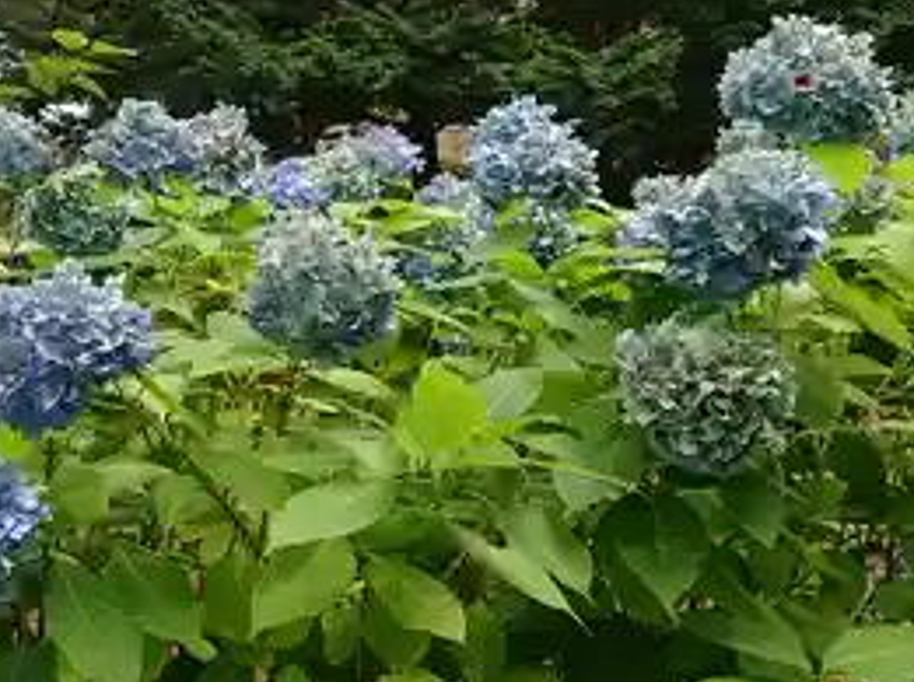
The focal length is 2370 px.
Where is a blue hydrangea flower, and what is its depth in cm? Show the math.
Location: (744, 222)
Edge pixels: (632, 243), (835, 194)
Size in the image = sqrt((835 - 632)**2 + (243 - 194)**2) = 209 px
Real size ~ 16.9 cm
Depth = focal length * real size / size in the image = 2370 * 16.9 / 209 = 191.6 cm
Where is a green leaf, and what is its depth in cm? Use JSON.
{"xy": [891, 655], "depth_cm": 188.6}
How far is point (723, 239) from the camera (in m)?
1.91
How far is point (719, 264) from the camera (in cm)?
192.0
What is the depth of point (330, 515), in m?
1.86
